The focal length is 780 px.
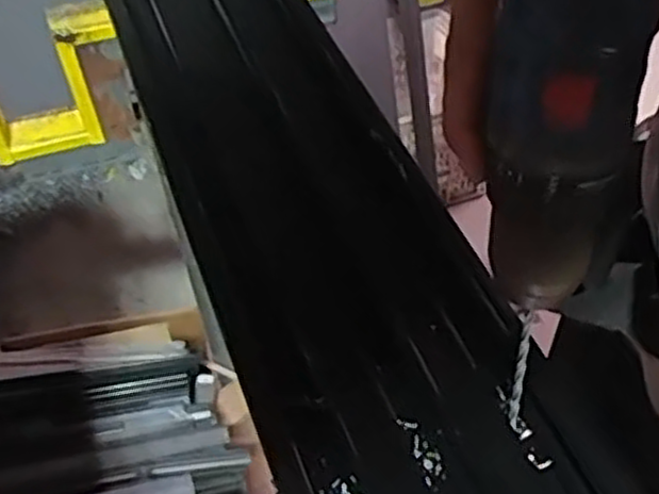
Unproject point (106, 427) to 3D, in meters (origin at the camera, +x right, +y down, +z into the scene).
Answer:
(-0.231, 0.189, 0.844)

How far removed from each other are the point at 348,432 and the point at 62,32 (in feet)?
1.372

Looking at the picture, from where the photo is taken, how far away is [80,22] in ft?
2.069

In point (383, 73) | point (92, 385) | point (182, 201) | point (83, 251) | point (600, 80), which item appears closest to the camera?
point (600, 80)

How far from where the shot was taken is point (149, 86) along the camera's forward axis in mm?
569

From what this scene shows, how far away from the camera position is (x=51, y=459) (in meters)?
0.803

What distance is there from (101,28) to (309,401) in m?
0.390

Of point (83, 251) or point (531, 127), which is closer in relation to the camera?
point (531, 127)

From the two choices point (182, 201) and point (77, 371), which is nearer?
point (182, 201)

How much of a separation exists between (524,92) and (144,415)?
694 mm

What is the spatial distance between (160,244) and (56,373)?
0.880m

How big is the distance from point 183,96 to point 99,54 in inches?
4.54

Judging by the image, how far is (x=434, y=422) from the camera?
0.374 metres

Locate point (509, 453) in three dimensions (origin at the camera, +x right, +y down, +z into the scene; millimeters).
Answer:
(85, 98, 364)

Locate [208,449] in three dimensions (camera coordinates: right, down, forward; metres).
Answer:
(-0.125, 0.212, 0.830)

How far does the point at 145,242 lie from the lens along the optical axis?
5.754 ft

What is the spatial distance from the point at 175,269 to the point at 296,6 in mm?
1111

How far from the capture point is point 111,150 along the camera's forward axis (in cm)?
72.2

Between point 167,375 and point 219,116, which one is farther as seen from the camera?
point 167,375

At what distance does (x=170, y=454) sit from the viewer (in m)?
0.823

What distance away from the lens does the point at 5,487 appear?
77.7 centimetres

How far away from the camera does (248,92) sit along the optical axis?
576 millimetres

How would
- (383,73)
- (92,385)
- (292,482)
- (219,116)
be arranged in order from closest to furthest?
(292,482)
(219,116)
(92,385)
(383,73)
